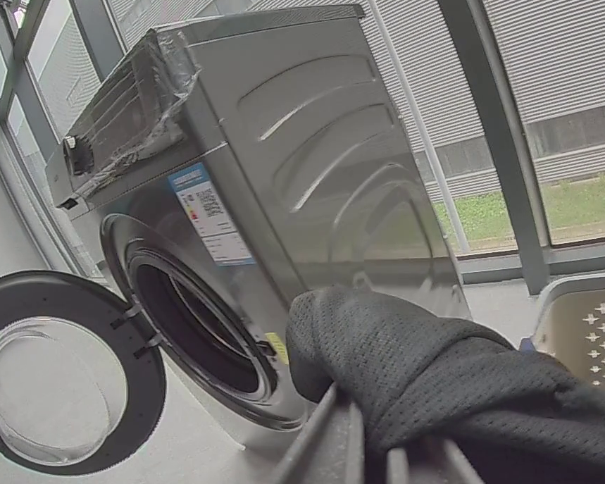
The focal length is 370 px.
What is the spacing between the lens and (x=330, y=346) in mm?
98

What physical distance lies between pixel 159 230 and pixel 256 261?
0.556 ft

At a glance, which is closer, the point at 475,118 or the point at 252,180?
the point at 252,180

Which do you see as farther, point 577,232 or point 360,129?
point 577,232

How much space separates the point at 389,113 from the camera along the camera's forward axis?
0.563 m

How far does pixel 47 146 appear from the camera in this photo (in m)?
2.639

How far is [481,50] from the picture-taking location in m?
0.649

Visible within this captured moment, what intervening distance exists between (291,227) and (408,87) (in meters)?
0.704

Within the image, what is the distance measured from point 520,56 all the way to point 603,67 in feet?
0.687

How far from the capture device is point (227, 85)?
33.3 centimetres

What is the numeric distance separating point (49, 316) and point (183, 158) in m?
0.545

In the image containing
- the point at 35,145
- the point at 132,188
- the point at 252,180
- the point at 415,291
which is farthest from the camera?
the point at 35,145

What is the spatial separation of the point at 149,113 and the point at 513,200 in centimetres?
81.3

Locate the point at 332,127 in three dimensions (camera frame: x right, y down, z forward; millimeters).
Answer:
(36, -145, 448)

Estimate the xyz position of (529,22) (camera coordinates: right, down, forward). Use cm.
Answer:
(52.6, -51.2, 65.4)

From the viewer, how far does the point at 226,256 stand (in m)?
0.384

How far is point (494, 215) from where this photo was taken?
974 millimetres

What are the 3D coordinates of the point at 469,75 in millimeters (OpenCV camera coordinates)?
(363, -365, 693)

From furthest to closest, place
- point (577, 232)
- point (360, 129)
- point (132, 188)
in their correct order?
point (577, 232) > point (360, 129) > point (132, 188)

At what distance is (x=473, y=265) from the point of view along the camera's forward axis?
1.099 m

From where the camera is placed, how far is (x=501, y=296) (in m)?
0.985

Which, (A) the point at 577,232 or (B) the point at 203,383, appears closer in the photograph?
(B) the point at 203,383

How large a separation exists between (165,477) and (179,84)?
1.105m
